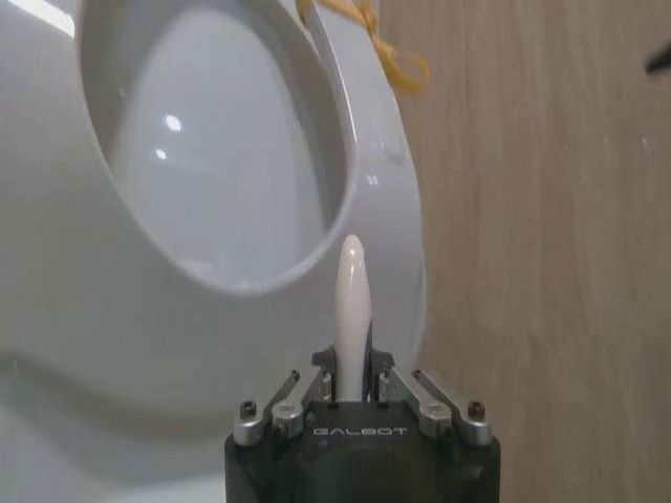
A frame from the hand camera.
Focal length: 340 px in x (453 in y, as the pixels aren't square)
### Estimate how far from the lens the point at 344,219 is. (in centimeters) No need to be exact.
30 cm.

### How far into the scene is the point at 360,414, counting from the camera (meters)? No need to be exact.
0.13 m.

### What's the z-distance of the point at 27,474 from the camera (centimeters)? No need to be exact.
It's about 19 cm away.

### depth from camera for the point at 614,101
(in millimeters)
Maybe 462 mm.

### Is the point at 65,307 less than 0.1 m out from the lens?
no

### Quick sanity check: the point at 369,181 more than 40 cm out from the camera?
no

